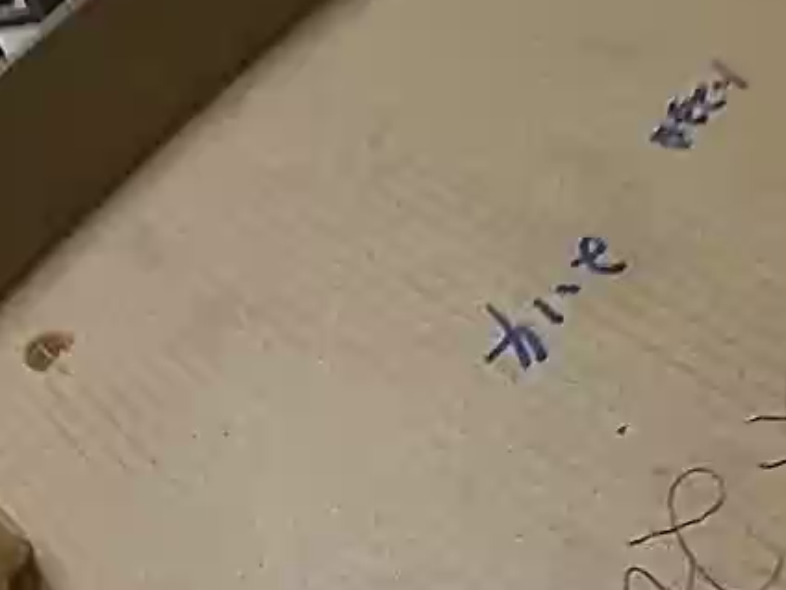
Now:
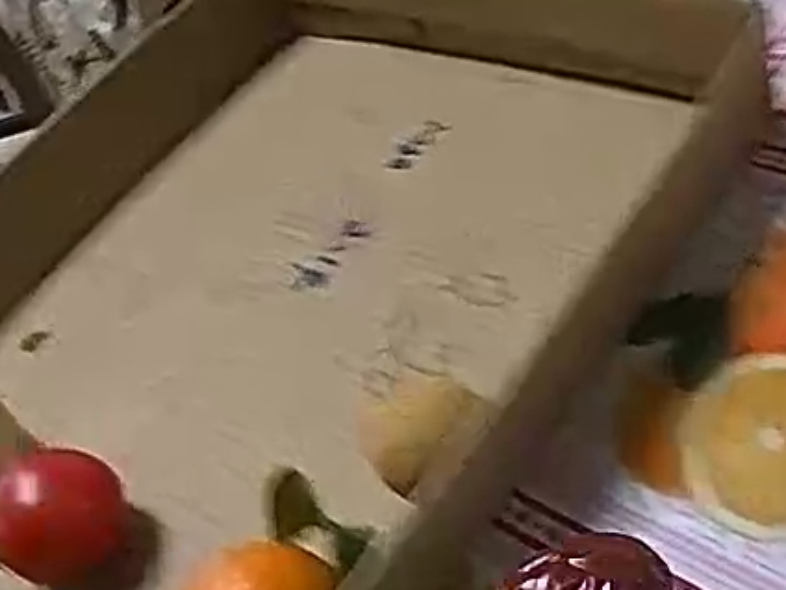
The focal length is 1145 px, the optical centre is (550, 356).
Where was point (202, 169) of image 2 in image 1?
[332, 83]
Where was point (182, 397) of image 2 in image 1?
[280, 539]
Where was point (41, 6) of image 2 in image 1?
out of view
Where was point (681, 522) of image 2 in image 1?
out of view
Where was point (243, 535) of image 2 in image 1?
out of view
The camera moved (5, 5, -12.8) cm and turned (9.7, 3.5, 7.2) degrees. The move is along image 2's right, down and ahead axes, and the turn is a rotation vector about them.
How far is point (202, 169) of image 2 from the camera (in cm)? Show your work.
In image 1: (332, 83)
Lens distortion: too large to triangulate
Depth ≈ 35.8 cm
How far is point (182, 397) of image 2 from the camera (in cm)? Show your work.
In image 1: (280, 539)
Lens distortion: too large to triangulate
Depth ≈ 28.7 cm
